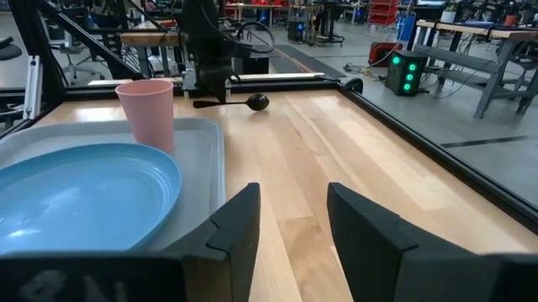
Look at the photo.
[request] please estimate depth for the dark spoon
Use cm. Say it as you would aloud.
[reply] Sixty-two centimetres.
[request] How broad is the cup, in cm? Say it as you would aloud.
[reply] Six centimetres.
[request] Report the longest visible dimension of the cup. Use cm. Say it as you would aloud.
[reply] Ten centimetres.
